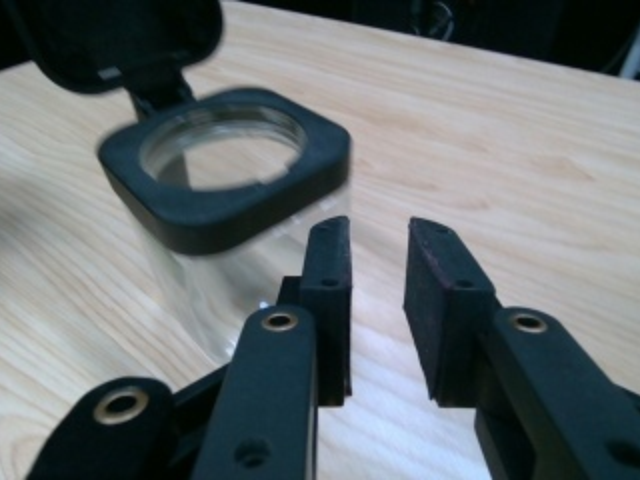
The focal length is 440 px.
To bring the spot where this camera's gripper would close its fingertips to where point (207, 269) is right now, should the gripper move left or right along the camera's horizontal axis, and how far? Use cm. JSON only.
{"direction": "left", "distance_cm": 5.0}

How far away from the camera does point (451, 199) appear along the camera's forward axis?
0.830 ft

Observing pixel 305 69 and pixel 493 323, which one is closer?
pixel 493 323

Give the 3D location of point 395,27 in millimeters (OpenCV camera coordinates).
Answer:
(254, -717, 1446)

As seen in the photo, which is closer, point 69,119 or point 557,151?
point 557,151

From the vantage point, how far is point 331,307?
0.08m

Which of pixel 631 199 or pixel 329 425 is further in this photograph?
pixel 631 199

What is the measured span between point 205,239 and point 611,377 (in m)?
0.16

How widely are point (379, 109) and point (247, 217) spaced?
0.24 meters

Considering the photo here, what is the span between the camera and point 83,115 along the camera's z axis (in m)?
0.36

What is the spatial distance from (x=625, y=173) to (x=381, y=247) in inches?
6.75

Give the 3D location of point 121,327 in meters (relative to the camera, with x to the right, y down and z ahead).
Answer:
(-0.089, 0.039, 0.199)

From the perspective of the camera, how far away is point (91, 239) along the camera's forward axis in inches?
9.63

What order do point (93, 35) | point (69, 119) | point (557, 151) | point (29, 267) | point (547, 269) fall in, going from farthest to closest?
1. point (69, 119)
2. point (557, 151)
3. point (29, 267)
4. point (547, 269)
5. point (93, 35)

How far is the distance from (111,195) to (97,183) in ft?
0.06

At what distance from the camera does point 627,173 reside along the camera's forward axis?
26.4cm

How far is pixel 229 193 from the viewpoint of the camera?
130 millimetres

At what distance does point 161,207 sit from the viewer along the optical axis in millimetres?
127

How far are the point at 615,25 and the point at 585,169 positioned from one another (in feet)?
4.99

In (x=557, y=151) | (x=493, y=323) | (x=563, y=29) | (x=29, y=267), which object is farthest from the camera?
(x=563, y=29)

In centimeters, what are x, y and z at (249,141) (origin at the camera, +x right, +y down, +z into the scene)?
(-2.9, -4.0, 17.9)

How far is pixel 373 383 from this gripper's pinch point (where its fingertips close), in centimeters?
7.8

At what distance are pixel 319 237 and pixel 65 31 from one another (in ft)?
0.41

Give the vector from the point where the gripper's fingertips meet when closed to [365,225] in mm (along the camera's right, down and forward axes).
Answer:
(10, -15, 129)

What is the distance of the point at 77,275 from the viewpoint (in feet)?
0.74

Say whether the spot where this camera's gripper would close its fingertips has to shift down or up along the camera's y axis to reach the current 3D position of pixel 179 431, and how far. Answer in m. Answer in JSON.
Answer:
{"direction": "down", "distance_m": 0.021}

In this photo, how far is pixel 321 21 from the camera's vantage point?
1.655 ft
